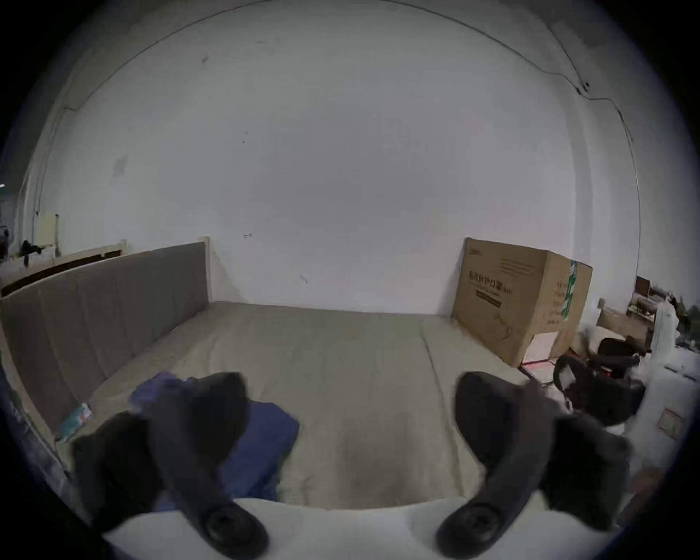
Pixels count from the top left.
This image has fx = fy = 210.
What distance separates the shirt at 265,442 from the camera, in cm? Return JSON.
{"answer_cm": 33.3}
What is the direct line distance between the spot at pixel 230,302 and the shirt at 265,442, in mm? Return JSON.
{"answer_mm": 945}
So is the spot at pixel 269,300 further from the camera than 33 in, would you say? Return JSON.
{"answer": true}
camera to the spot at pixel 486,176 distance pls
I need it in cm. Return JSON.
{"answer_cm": 101.2}
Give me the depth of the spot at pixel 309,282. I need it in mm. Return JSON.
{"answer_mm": 1118}
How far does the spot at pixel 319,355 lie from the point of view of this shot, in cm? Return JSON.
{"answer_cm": 70.4}
